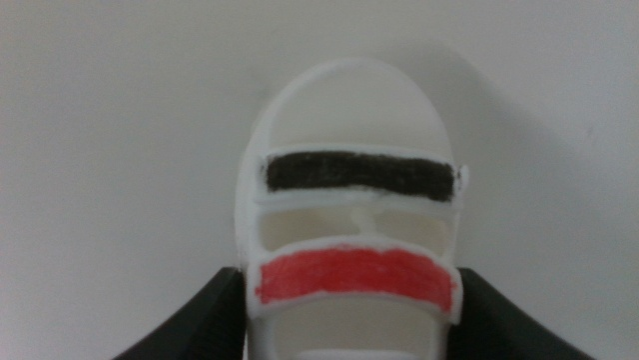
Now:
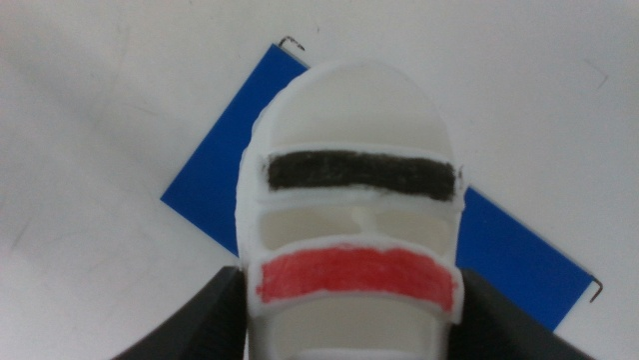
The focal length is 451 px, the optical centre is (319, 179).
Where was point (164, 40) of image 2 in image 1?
out of view
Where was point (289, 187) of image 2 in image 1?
moved
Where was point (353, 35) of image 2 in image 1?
out of view
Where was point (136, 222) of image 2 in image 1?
out of view
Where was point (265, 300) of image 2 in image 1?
moved
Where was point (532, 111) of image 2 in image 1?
out of view
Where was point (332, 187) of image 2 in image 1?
moved
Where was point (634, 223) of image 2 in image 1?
out of view
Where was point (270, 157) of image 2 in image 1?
moved
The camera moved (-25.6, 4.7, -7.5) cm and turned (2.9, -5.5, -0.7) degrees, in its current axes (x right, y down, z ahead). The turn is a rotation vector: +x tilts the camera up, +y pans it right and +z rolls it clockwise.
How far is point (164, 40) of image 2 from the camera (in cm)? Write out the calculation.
Same point in image 1: out of view, so can't triangulate
Depth ≈ 24.6 cm
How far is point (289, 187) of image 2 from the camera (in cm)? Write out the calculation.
Same point in image 1: it moved, so can't triangulate
Depth ≈ 10.0 cm
